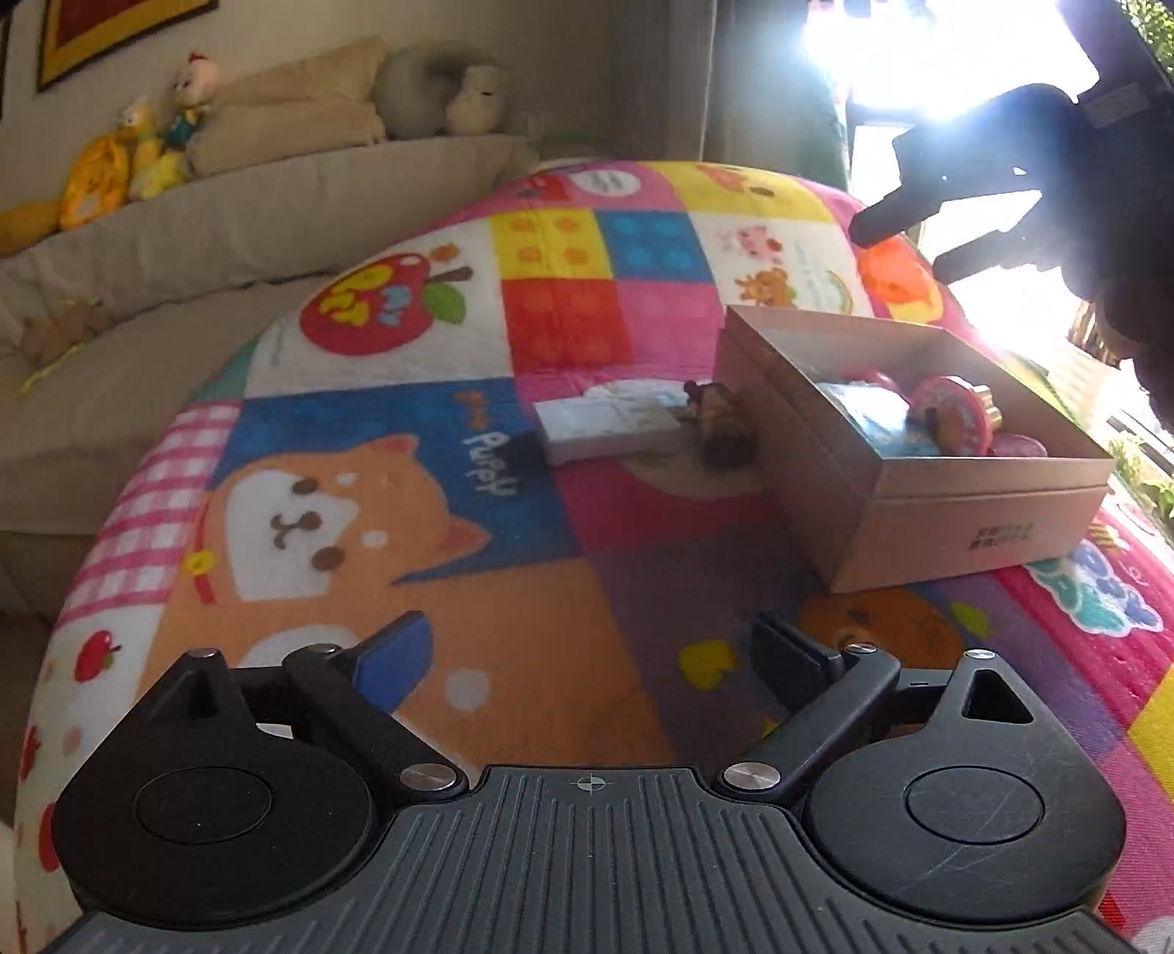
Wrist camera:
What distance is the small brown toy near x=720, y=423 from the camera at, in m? I'd estimate 0.291 meters.
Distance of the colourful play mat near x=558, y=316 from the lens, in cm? The colourful play mat near x=558, y=316 sits about 41.6 centimeters away.
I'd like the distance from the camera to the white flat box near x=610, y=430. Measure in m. 0.294 meters or so.
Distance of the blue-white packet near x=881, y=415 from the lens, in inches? Roughly 10.1 inches from the viewpoint.
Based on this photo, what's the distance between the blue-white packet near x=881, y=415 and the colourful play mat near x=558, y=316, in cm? Somewhere around 25.6 centimeters.
